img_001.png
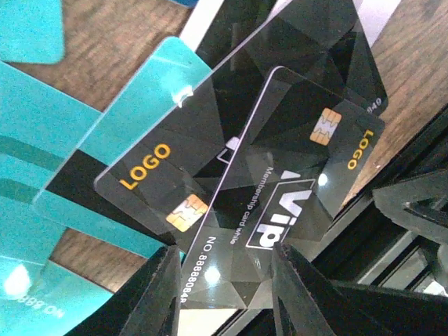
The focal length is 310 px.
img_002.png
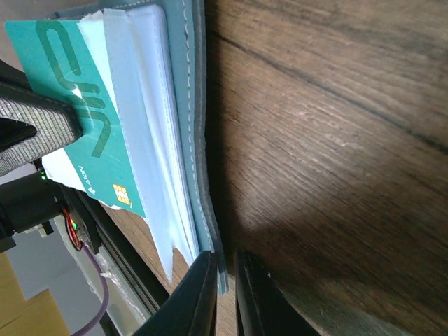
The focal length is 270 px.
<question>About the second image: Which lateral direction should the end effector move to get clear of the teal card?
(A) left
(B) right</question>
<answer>B</answer>
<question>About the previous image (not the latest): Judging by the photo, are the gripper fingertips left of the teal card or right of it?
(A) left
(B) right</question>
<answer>B</answer>
